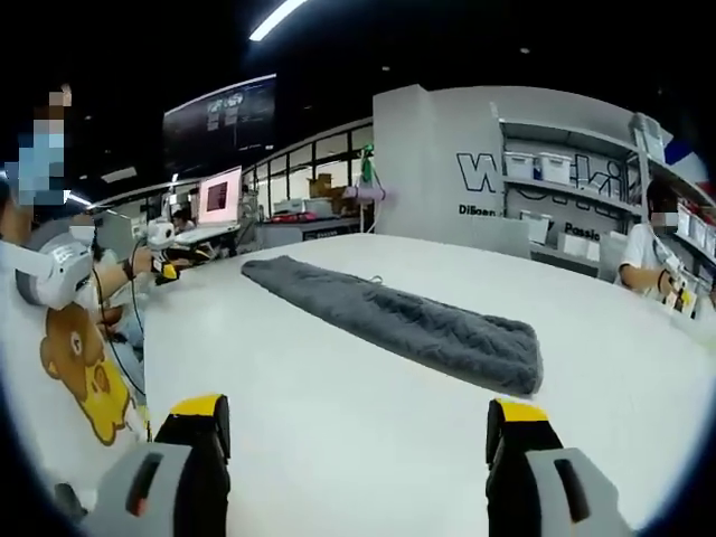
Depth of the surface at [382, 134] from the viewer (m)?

2.65 m

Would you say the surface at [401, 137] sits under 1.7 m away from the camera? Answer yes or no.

no

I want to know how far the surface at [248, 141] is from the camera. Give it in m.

0.71 m

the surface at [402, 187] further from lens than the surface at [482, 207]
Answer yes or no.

yes

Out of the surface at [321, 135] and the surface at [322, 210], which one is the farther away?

the surface at [321, 135]

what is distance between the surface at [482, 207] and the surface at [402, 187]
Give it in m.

1.04 m

